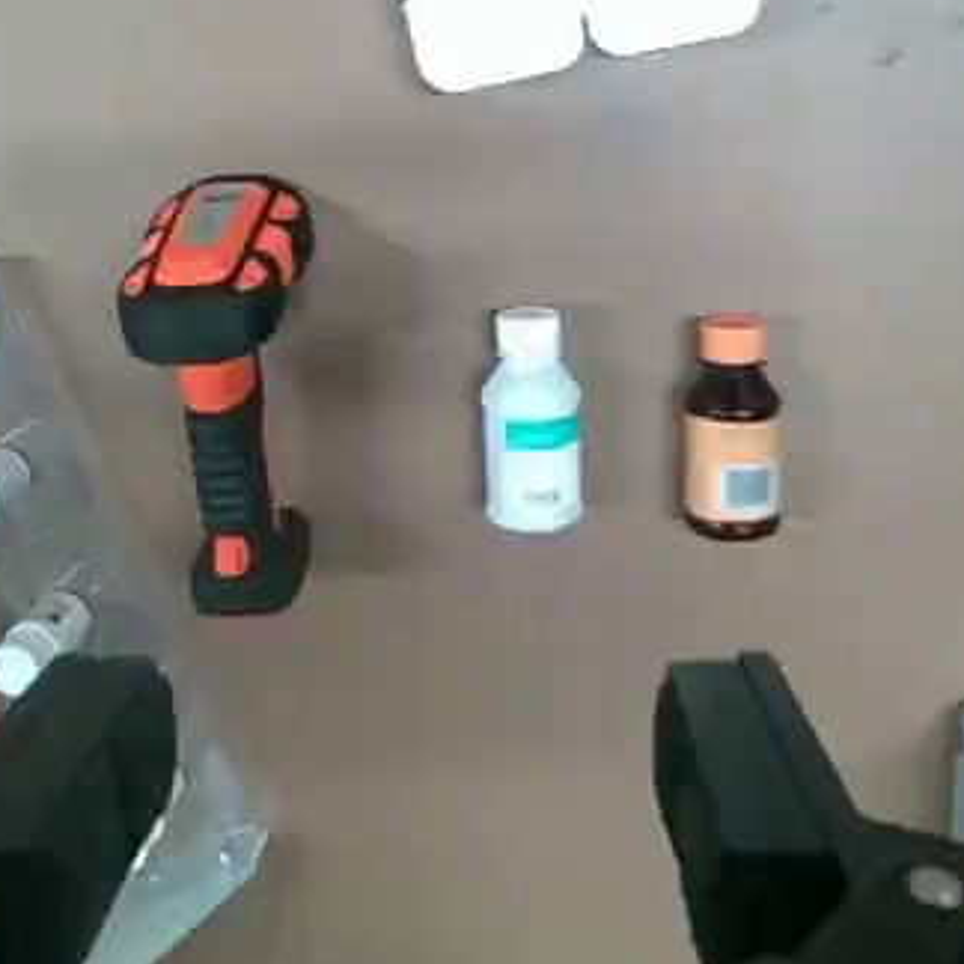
Going by the photo, to move the barcode scanner to where the white bottle seen at <531, 397> is, would you go right or left?
(A) left
(B) right
(B)
in the image, relative to the brown medicine bottle seen at <730, 501>, is the barcode scanner left or right?
(A) left
(B) right
(A)
Is the width of the brown medicine bottle seen at <730, 501> shorter than 7 centimeters?
(A) No
(B) Yes
(B)
Relative to the photo, should the brown medicine bottle seen at <730, 501> be pushed down or up so it arrives at the barcode scanner?
(A) down
(B) up
(B)
Is the white bottle seen at <531, 397> slimmer than 1.9 centimeters?
(A) No
(B) Yes
(A)
